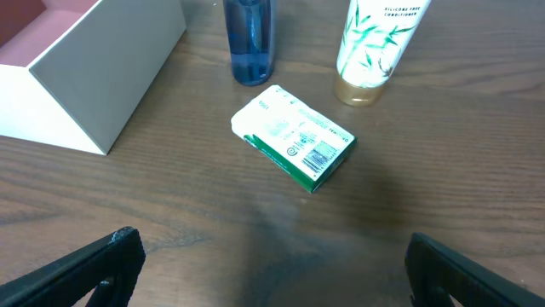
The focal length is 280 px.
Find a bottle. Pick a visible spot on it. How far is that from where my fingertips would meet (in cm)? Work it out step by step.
Where the fingertips would meet: pixel (269, 253), depth ≈ 9.5 cm
Bottle: pixel (383, 21), depth ≈ 19.4 cm
Forward = object depth − fingertip depth = 19.4 − 9.5 = 9.9 cm
Right of the fingertips ≈ 8.0 cm
Down from the fingertips ≈ -12.7 cm
Straight-line distance = √(forward² + right² + down²) = √(9.9² + 8.0² + (-12.7)²) = 18.0 cm
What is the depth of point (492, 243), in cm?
19.7
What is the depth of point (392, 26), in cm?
19.5
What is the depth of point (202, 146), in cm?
24.1
